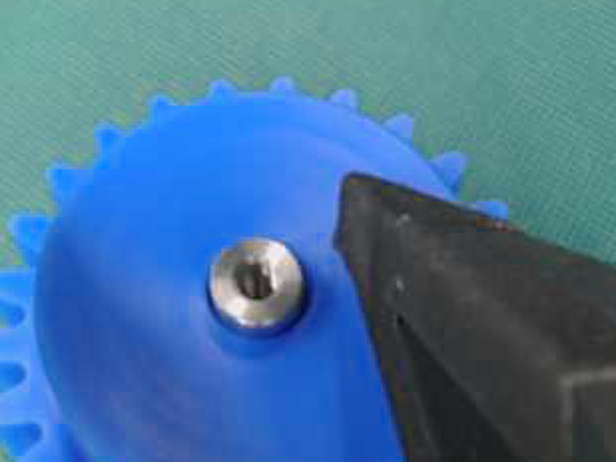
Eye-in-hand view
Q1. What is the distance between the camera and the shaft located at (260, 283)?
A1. Around 6.7 inches.

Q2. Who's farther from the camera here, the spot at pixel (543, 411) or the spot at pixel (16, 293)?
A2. The spot at pixel (16, 293), it's more distant.

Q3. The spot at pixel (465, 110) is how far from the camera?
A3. About 9.1 inches.

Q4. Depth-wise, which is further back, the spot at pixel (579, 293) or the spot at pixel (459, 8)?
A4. It's the spot at pixel (459, 8).

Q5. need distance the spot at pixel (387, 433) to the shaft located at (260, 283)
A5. Close to 1.0 inches.

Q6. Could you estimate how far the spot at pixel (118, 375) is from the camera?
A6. Looks like 6.5 inches.

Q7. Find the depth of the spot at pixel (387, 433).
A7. Maybe 6.4 inches.

